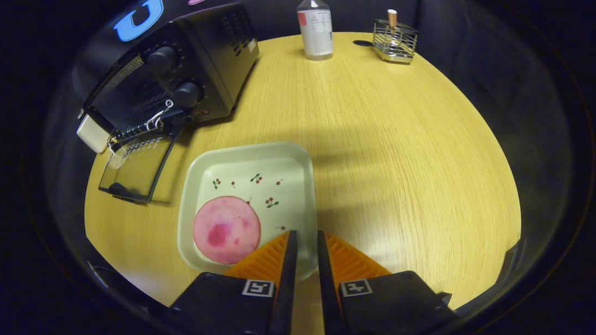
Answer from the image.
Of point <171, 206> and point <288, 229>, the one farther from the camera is point <171, 206>.
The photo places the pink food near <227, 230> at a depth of one hundred sixty-three millimetres.
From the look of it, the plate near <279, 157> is one hundred ninety-seven millimetres from the camera.
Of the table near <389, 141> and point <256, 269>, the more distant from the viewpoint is the table near <389, 141>.
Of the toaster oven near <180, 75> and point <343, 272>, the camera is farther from the toaster oven near <180, 75>.
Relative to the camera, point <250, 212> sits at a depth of one hundred seventy millimetres.
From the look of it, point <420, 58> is two hundred seventy-five millimetres from the camera.
